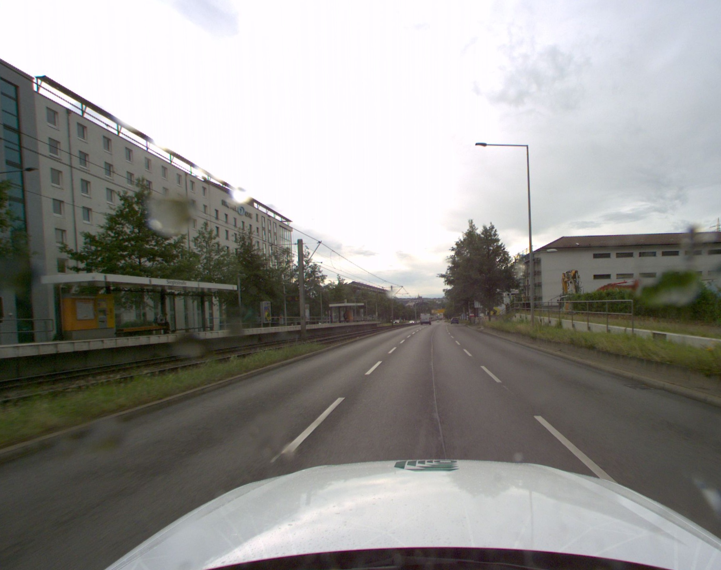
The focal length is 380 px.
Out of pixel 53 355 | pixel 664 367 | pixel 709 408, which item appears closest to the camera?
pixel 709 408

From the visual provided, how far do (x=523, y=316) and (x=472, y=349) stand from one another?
1332 cm

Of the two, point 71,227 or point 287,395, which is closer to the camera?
point 287,395

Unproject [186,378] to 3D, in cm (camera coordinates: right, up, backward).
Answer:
(-392, -217, -948)

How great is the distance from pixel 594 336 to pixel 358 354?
946cm

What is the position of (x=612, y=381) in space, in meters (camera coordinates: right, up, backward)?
(6.03, -2.25, -8.14)

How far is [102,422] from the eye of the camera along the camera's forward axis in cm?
610

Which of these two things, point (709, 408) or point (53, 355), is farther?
point (53, 355)

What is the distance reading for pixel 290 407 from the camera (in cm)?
693

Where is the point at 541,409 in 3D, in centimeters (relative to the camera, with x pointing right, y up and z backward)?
(304, -205, -588)

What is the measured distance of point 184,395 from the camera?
7.97 meters

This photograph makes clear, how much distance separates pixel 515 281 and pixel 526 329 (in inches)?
861

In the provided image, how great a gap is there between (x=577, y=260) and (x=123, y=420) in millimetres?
62587

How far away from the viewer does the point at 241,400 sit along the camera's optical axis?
7.81 metres

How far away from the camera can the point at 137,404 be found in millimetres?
7104

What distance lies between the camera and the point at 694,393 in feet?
19.7

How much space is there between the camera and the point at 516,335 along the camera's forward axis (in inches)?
885

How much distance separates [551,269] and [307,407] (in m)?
58.7

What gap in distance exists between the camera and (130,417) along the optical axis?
21.4ft

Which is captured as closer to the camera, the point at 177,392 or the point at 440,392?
the point at 440,392

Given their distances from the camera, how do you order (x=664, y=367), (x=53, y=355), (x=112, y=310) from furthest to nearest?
(x=112, y=310), (x=53, y=355), (x=664, y=367)

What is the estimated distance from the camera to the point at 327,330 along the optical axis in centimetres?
4643

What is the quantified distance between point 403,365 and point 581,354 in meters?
6.28
